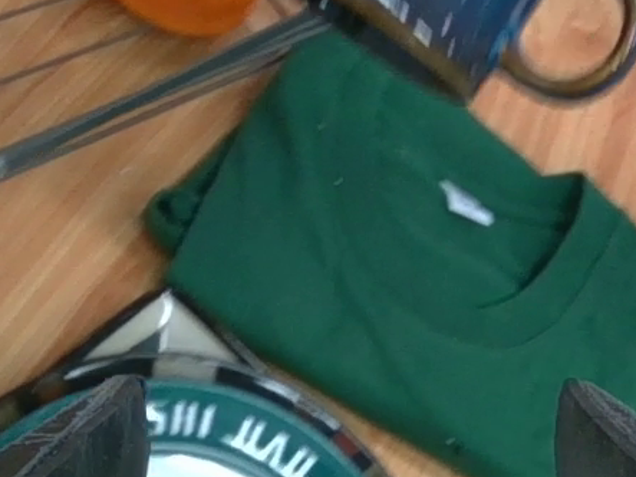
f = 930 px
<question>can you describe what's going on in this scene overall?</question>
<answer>a folded green shirt is lying on a wooden surface, seen from above. around it are a round clock-like dial with roman numerals, a dark blue object with a round handle, a metal rod-like item and something orange at the top edge. dark gripper fingertips poke in at the bottom corners.</answer>
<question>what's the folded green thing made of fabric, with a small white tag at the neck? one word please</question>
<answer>shirt</answer>
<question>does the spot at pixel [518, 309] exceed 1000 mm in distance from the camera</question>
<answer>No.</answer>
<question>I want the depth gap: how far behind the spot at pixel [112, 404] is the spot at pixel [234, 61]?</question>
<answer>Approximately 368 mm.</answer>
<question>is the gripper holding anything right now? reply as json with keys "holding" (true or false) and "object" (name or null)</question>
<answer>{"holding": false, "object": null}</answer>
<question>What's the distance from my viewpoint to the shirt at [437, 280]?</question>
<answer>Approximately 471 mm.</answer>
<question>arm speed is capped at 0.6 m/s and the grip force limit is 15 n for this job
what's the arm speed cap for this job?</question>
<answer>0.6 m/s</answer>
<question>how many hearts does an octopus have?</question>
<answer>an octopus has three hearts.</answer>
